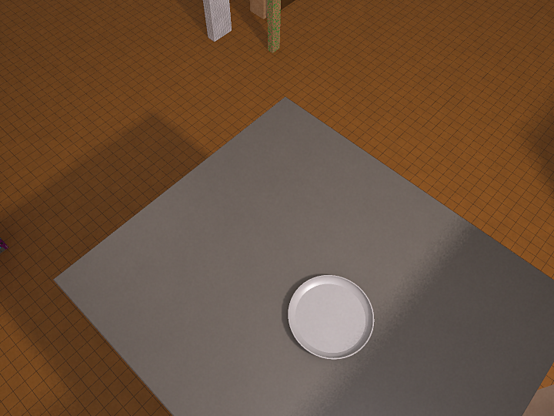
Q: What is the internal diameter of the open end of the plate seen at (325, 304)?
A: 0.16m.
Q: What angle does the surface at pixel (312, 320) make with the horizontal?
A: 0 deg.
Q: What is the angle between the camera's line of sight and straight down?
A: 31 deg.
